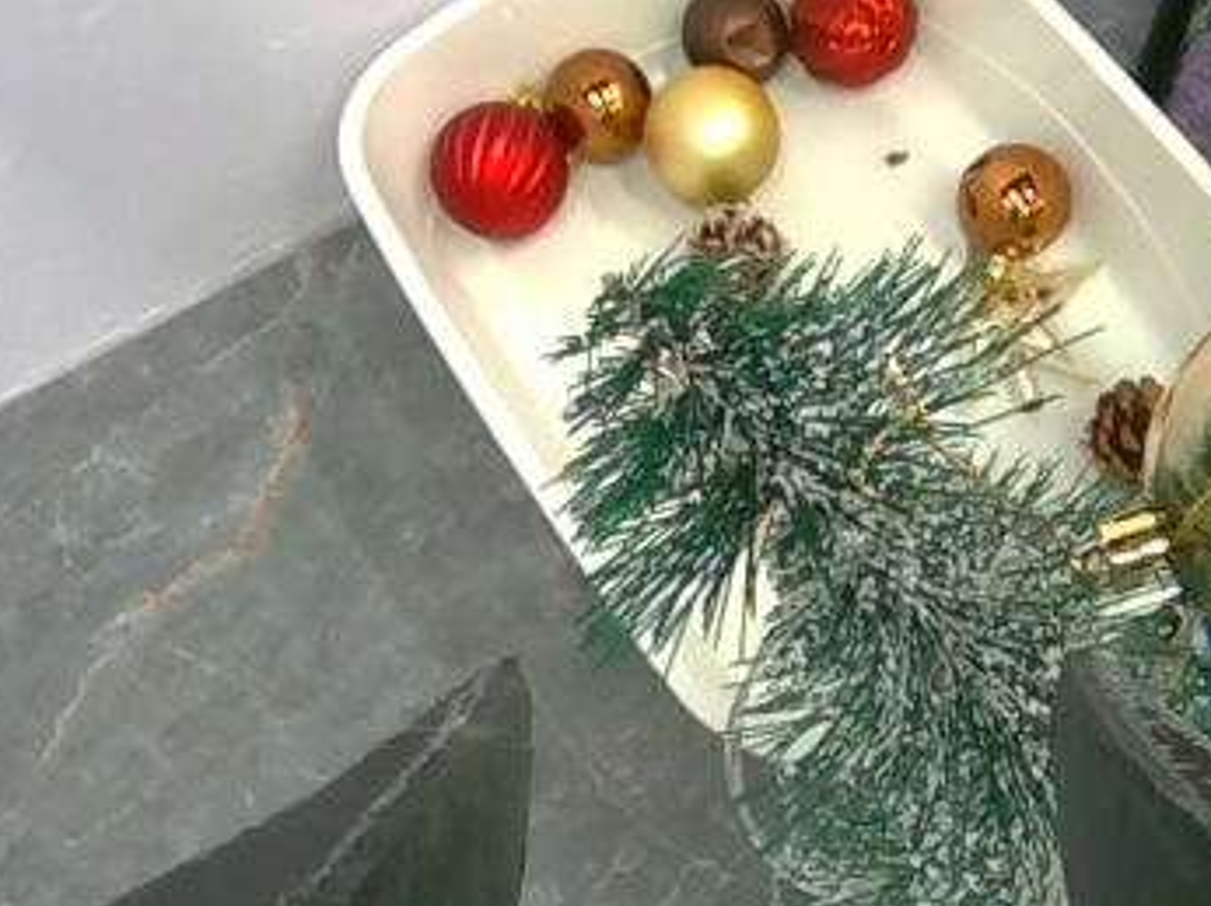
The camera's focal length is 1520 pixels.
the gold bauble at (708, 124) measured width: 2.2 in
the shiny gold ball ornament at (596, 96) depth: 25.2 in
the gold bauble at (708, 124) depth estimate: 24.5 in
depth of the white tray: 25.4 in
